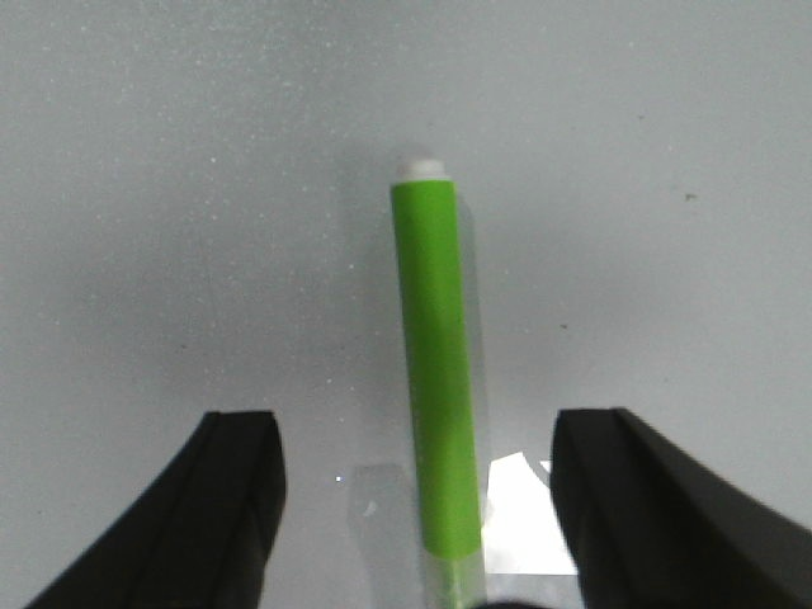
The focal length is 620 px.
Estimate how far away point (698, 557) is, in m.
0.08
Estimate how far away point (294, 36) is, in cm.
16.2
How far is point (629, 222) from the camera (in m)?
0.16
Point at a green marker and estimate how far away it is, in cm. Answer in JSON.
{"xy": [424, 199], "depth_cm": 14.7}
